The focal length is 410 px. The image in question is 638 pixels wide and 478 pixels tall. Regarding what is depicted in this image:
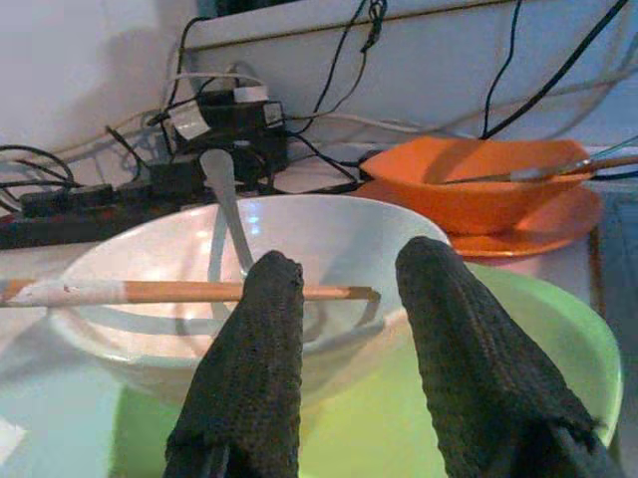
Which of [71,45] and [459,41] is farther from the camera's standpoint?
[71,45]

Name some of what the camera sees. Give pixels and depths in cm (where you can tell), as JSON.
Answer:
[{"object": "white spoon", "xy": [227, 204], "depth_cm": 23.1}, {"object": "white round bowl", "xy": [324, 234], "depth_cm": 23.3}, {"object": "orange plate", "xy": [538, 224], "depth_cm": 33.5}, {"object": "wooden chopstick", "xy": [190, 291]}]

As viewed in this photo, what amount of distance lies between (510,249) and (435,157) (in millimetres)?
148

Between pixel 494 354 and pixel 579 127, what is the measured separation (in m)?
0.478

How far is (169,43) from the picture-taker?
2.218 feet

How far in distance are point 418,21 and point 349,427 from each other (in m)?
0.476

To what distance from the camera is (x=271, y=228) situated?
23.9cm

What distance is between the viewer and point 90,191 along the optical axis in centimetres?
43.7

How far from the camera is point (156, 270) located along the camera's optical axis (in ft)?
0.716

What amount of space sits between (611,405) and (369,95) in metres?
0.486

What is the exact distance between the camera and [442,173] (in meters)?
0.408

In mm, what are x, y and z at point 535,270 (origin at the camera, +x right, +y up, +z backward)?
(154, -22, -286)

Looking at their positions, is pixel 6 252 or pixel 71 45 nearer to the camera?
pixel 6 252

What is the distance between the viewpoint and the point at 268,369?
0.064 metres

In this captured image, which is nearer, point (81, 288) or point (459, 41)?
point (81, 288)

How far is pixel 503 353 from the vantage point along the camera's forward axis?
62mm

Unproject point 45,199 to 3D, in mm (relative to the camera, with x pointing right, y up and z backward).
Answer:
(-300, 43, -431)

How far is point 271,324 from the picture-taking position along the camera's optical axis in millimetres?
72
